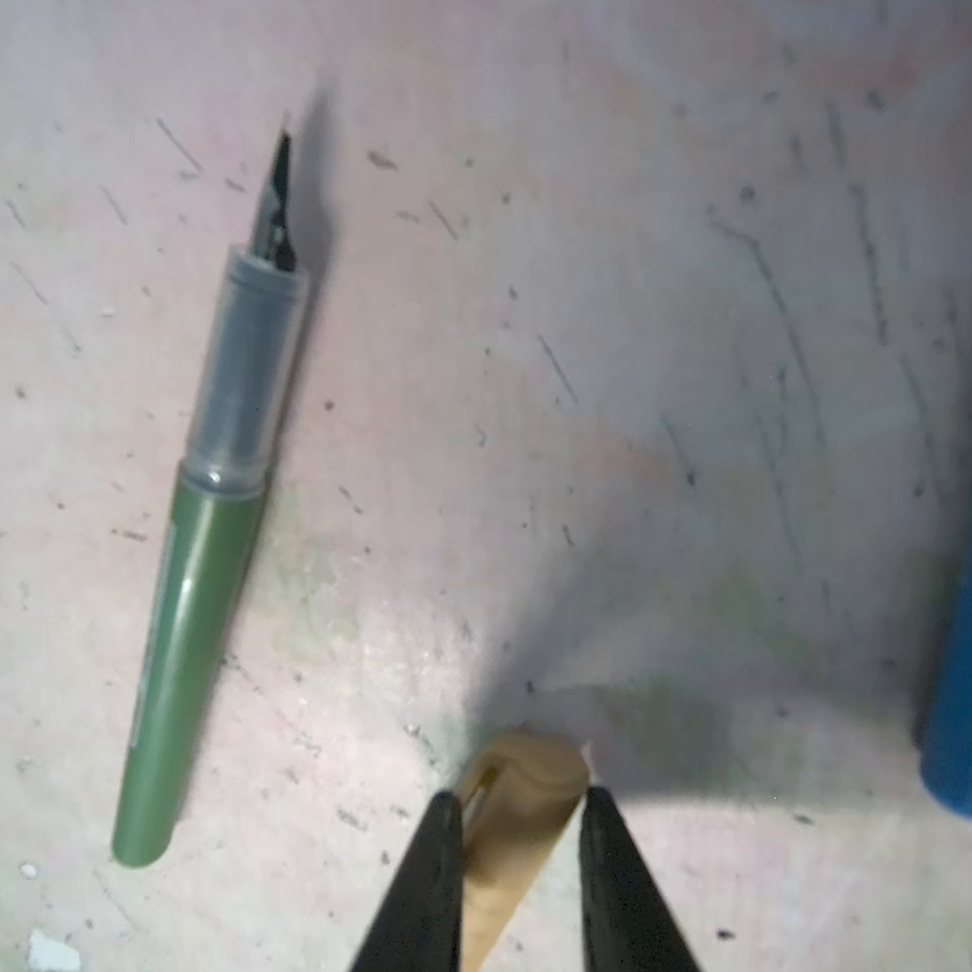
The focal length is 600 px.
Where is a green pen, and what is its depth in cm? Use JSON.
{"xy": [263, 295], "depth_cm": 7.6}
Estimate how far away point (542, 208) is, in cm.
7.6
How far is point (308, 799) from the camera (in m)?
0.112
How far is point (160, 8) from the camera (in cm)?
7.7
